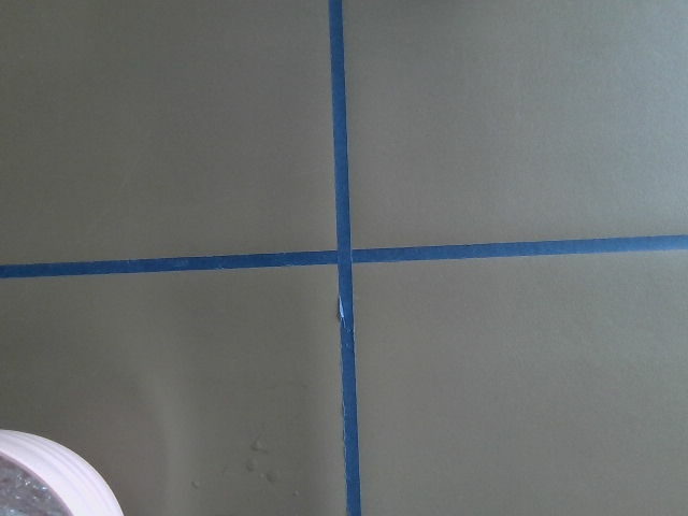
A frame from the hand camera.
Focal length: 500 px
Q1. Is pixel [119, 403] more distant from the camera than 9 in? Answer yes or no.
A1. yes

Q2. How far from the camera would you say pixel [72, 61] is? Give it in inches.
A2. 15.0 in from the camera.

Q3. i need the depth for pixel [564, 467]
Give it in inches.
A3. Around 13.8 in.

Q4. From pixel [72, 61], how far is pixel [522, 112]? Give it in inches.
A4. Around 13.5 in.

